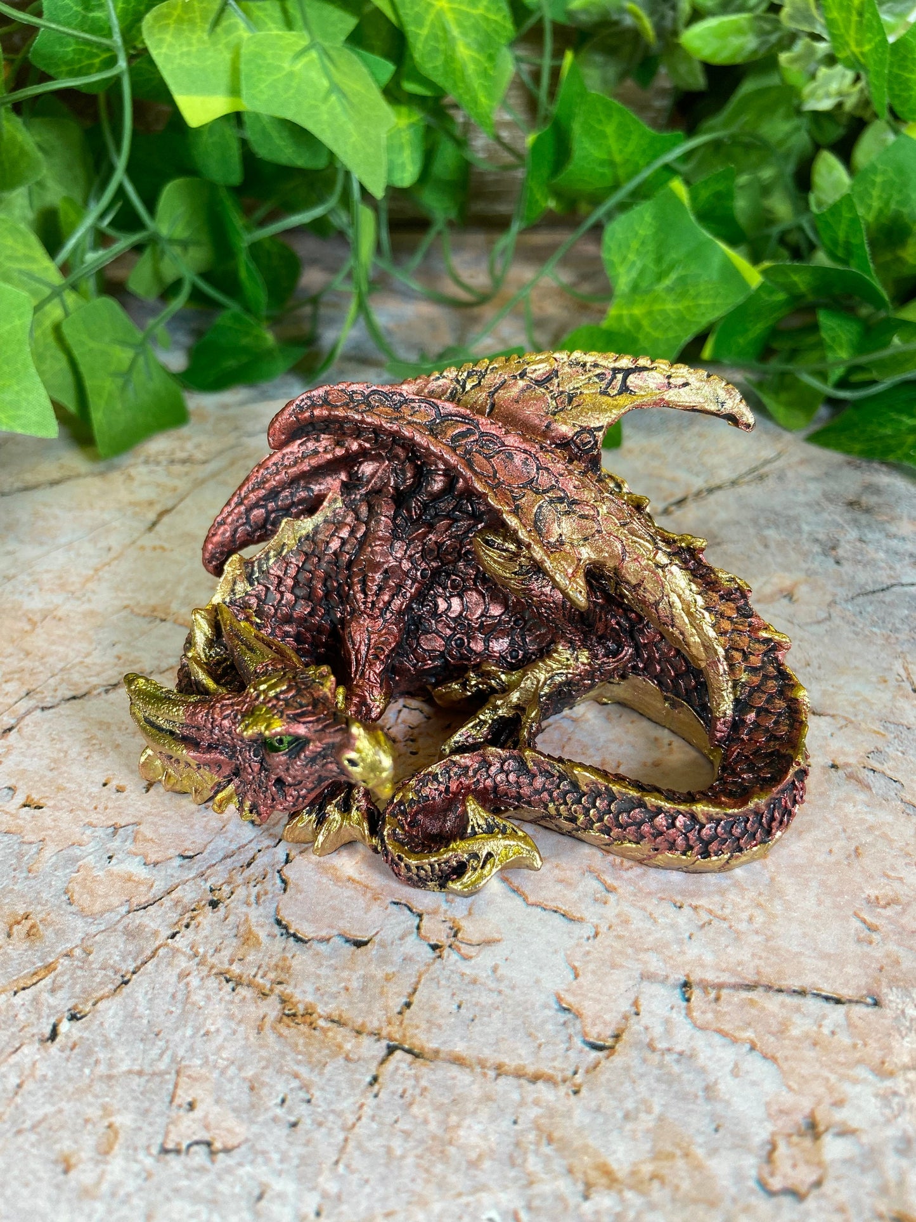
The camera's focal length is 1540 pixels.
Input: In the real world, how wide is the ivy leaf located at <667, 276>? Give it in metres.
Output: 0.038 m
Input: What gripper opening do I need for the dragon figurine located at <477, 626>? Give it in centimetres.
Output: 10.3 cm
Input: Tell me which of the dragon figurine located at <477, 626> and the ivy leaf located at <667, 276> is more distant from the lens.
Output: the ivy leaf
